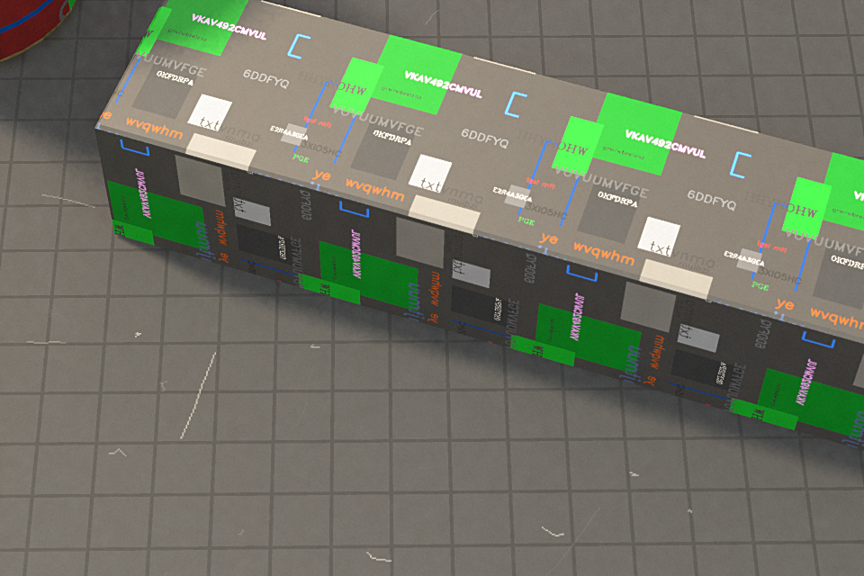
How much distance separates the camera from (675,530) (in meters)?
0.458

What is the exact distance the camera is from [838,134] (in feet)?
1.704

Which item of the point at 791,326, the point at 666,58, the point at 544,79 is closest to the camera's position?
the point at 791,326

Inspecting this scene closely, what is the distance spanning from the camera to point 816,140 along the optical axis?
518 mm

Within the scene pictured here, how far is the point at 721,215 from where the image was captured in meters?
0.453

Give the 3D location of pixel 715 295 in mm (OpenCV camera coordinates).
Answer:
(60, 2, 441)

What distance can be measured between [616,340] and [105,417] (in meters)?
0.115

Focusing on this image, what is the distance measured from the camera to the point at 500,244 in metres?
0.450

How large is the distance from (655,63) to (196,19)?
0.121 m

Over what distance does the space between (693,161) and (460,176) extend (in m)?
0.051

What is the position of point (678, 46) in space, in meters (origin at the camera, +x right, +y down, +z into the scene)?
(0.062, -0.061, 0.534)

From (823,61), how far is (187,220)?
16.8cm

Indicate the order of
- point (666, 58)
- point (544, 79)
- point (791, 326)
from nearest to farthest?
point (791, 326) < point (544, 79) < point (666, 58)

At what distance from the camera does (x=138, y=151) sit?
46.7 cm

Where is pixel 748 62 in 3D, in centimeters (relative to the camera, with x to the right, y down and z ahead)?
(8.0, -5.7, 53.2)

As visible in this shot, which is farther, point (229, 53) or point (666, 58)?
point (666, 58)

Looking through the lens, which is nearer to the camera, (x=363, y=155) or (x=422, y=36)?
(x=363, y=155)

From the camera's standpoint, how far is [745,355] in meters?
0.454

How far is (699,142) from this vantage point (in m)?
0.464

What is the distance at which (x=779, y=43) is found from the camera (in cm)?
53.5

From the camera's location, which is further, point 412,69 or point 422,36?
point 422,36
